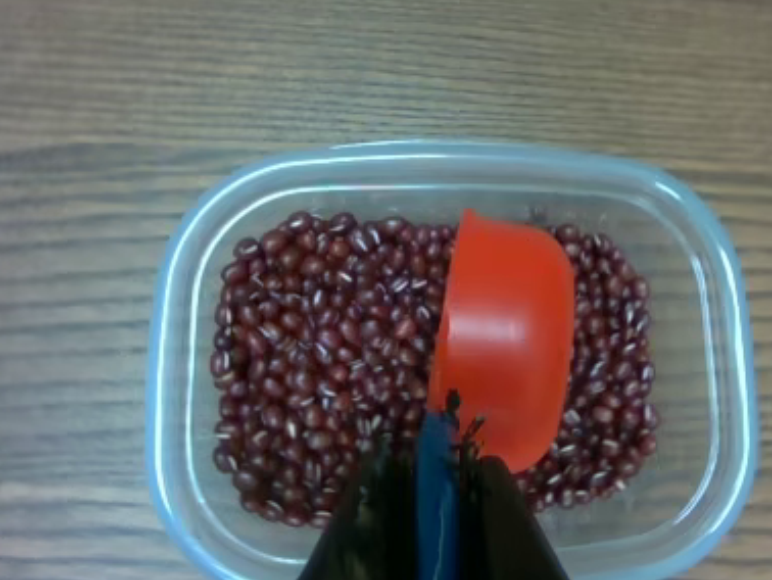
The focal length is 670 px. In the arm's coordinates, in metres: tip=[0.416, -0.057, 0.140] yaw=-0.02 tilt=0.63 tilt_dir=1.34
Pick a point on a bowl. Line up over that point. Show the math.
Bowl: pixel (634, 538)
Spot straight below the gripper: (402, 430)
Error right in the picture ≈ 0.061 m
Error up in the picture ≈ -0.027 m
Picture right, in the arm's axes = (cos(yaw), sin(yaw)) = (cos(-0.02), sin(-0.02)) = (1.000, -0.020)
Picture up, in the arm's axes = (-sin(yaw), cos(yaw)) = (0.020, 1.000)
Move = error right × picture right + error up × picture up = 0.061 × (1.000, -0.020) + (-0.027) × (0.020, 1.000) = (0.060, -0.028) m
Target = tip + move = (0.416, -0.057) + (0.060, -0.028) = (0.476, -0.085) m
Distance to move = √(0.060² + (-0.028)²) = 0.066 m
Lined up already (within 0.02 m)? 0.066 ≥ 0.02, so no
